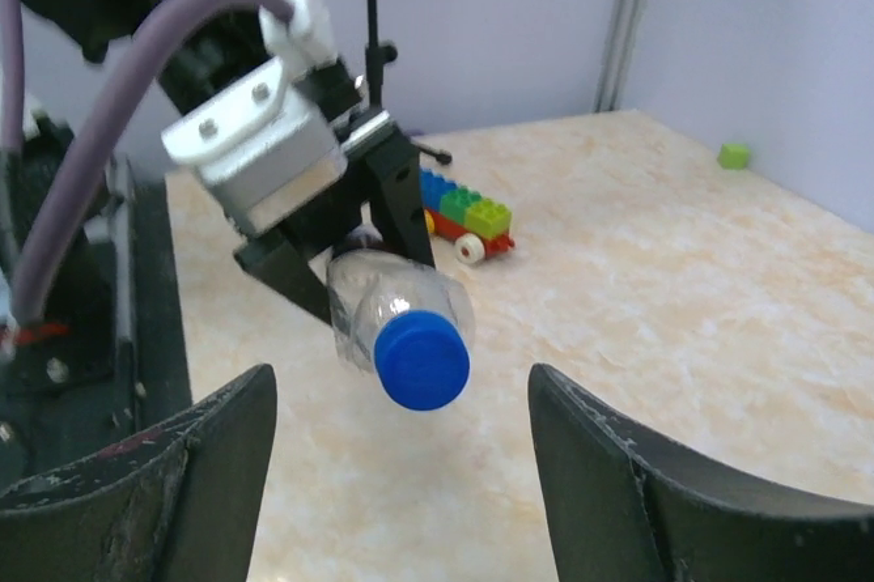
aligned with the blue cap within 10 mm?
Answer:
no
